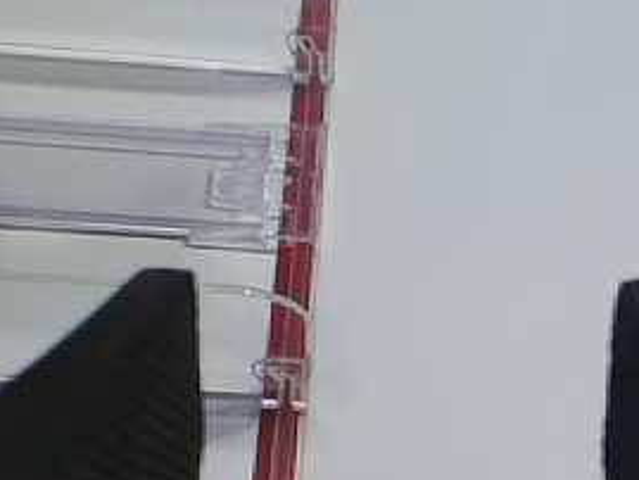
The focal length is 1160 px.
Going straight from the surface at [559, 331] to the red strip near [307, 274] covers 2.8 inches.
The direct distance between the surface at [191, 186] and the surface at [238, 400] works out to 2.6 inches.
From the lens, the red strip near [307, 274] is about 12.8 inches away.
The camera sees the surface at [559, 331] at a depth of 12.6 inches.
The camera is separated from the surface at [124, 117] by 13.8 inches.
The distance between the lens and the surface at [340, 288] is 12.8 inches.
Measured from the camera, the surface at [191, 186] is 13.4 inches away.
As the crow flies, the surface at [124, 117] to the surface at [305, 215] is 2.5 inches.
